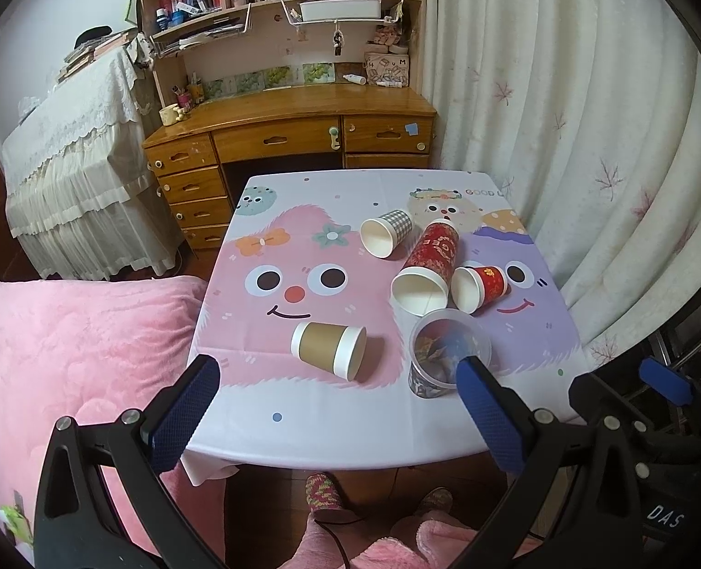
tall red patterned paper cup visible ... YES
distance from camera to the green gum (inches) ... Not found
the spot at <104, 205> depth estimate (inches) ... 46
